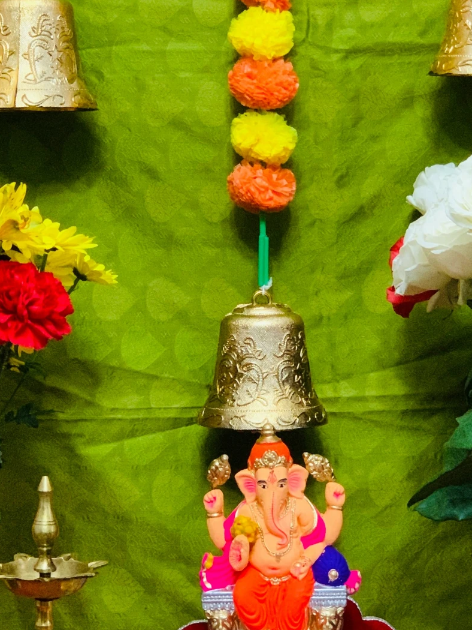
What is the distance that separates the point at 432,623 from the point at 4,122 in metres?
0.82

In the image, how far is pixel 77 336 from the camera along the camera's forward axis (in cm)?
182

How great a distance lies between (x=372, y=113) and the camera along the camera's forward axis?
5.94 feet

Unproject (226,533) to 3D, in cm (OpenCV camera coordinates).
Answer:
(-1, 23, 156)

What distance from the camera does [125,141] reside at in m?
1.81

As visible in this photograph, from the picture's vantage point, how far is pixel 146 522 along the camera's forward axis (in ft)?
6.02

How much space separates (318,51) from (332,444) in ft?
1.60

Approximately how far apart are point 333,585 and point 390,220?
0.49m

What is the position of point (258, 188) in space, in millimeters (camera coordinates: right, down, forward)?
(27, -150, 1742)

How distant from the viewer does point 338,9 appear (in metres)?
1.80

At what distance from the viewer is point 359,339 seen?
1828mm

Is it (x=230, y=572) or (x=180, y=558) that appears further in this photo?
(x=180, y=558)

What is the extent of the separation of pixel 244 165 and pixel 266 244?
0.33ft

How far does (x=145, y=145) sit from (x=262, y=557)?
0.57 meters

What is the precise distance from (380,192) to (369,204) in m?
0.02

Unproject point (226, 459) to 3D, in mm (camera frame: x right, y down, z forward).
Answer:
(-10, 155, 1578)

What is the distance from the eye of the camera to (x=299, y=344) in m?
1.71

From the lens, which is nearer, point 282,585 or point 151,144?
point 282,585

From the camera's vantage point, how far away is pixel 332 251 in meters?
1.82

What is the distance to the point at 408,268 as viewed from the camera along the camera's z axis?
5.14 feet

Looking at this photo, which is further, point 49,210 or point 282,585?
point 49,210
